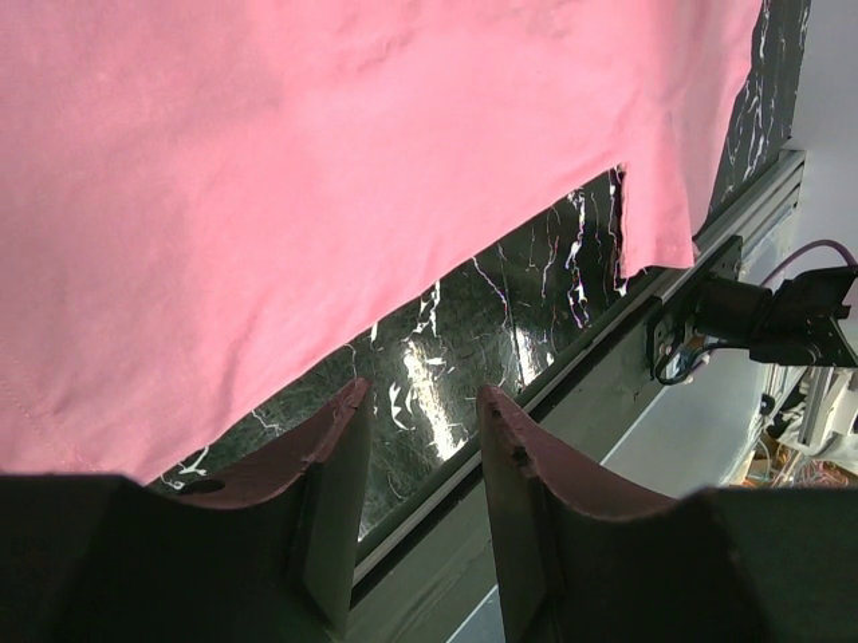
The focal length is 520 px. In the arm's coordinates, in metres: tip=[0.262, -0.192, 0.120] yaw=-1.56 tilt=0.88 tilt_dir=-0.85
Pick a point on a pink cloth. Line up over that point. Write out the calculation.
Pink cloth: at (239, 177)
Going straight down, the gripper lands at: (256, 308)
Gap right in the picture: about -0.003 m
Gap up in the picture: about 0.054 m
Picture right, in the arm's axes = (cos(yaw), sin(yaw)) = (cos(-1.56), sin(-1.56)) = (0.011, -1.000)
Picture up, in the arm's axes = (-sin(yaw), cos(yaw)) = (1.000, 0.011)
Move = gap right * picture right + gap up * picture up = -0.003 * (0.011, -1.000) + 0.054 * (1.000, 0.011) = (0.054, 0.004) m
New position = tip + move = (0.262, -0.192) + (0.054, 0.004) = (0.316, -0.188) m
Distance to move = sqrt(0.054^2 + 0.004^2) = 0.054 m
Already lined up (within 0.02 m)? 0.054 >= 0.02, so no
